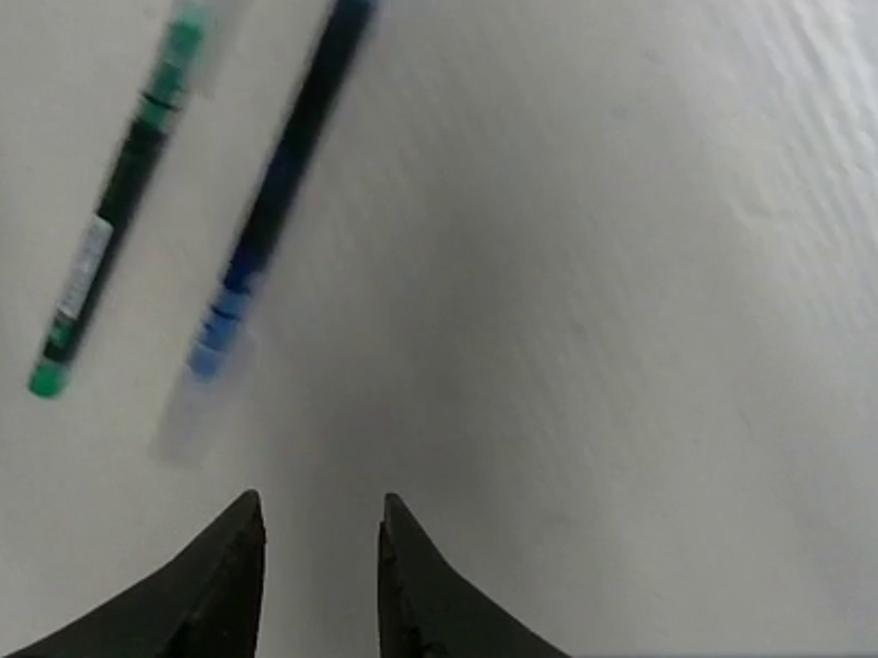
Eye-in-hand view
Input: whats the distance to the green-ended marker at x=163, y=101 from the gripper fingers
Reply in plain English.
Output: The straight-line distance between the gripper tips and the green-ended marker at x=163, y=101 is 0.116 m.
